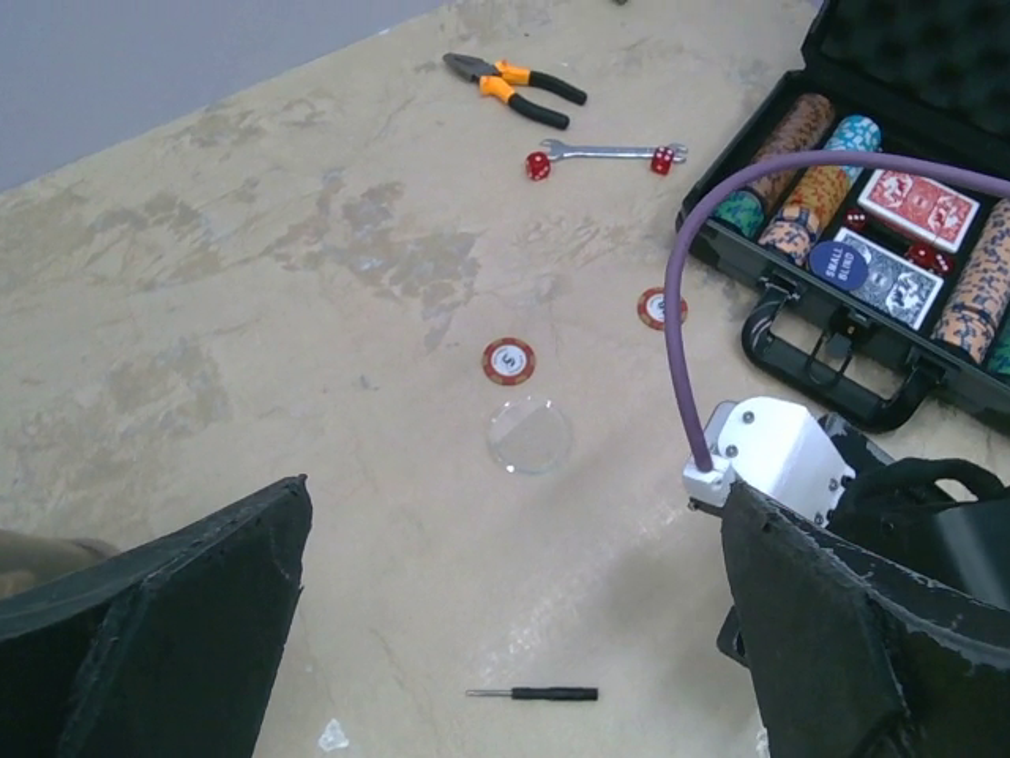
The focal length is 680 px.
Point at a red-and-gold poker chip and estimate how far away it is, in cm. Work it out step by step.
Position in the image: (507, 356)
Opposite edges: (482, 360), (534, 360)
Size in pixels = 534 - 482 = 52 px
Physical size ≈ 3.9 cm
Depth = focal length × physical size / size in pixels = 680 × 3.9 / 52 = 51.0 cm
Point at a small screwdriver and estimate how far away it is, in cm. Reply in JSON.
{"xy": [521, 694], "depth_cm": 41.0}
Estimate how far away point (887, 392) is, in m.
0.516
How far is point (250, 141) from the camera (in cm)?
59.9
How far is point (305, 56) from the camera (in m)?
0.642
